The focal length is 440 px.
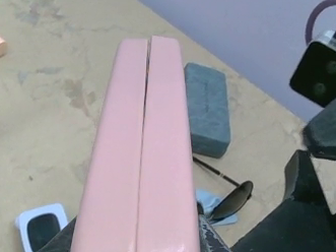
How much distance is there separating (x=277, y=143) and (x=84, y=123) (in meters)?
0.301

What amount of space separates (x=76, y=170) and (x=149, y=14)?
408 mm

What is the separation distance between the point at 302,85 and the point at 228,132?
0.308 m

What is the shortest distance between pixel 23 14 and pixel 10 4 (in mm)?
30

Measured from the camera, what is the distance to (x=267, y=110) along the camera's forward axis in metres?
0.732

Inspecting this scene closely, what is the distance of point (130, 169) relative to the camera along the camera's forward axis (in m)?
0.115

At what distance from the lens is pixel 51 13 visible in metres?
0.719

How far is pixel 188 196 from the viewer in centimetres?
10.6

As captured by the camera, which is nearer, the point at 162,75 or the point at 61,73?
the point at 162,75

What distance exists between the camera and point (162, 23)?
2.670ft

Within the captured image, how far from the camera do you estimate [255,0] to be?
2.408 feet

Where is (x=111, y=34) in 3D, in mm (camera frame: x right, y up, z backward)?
(-93, 152, -736)

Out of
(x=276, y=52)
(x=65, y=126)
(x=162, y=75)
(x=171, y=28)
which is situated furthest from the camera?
(x=171, y=28)

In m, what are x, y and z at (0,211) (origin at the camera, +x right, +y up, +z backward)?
(-0.173, -0.088, -0.445)

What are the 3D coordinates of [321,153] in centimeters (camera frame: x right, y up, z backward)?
(5.0, -0.9, -14.1)

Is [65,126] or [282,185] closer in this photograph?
[65,126]

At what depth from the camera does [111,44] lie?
71.6 centimetres

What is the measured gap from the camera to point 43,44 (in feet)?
2.161

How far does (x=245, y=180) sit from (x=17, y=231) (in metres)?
0.308

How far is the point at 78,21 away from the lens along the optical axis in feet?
2.390

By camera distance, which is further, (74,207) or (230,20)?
(230,20)

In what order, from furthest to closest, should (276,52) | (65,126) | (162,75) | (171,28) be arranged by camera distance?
(171,28)
(276,52)
(65,126)
(162,75)

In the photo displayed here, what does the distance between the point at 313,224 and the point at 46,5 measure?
0.622 metres
